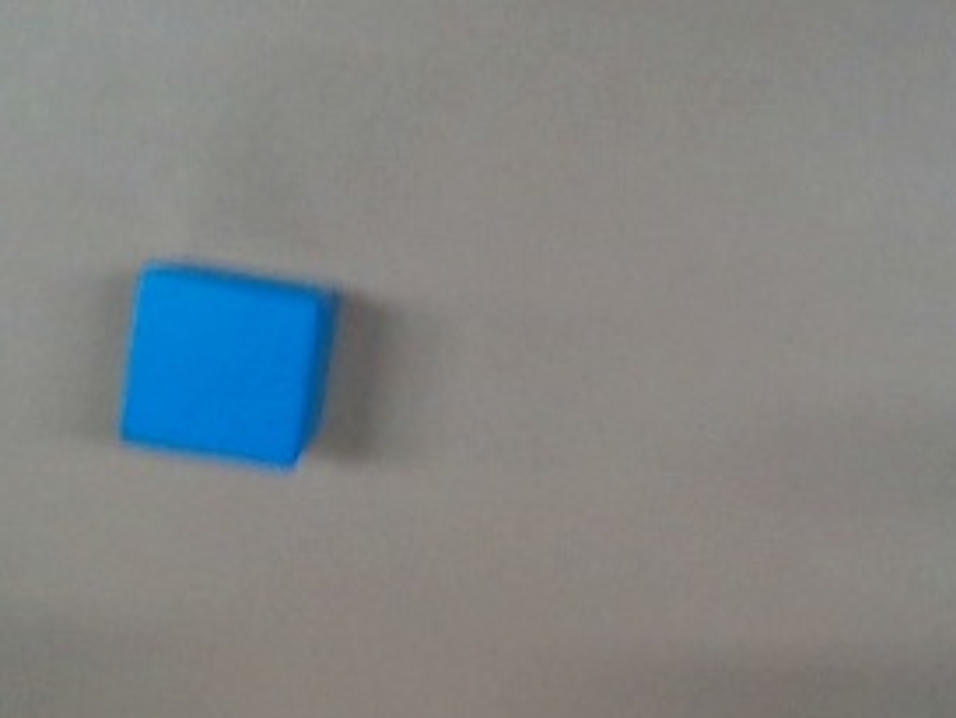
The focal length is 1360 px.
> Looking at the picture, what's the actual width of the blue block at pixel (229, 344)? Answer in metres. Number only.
0.051
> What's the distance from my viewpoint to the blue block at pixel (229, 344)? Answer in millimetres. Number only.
362
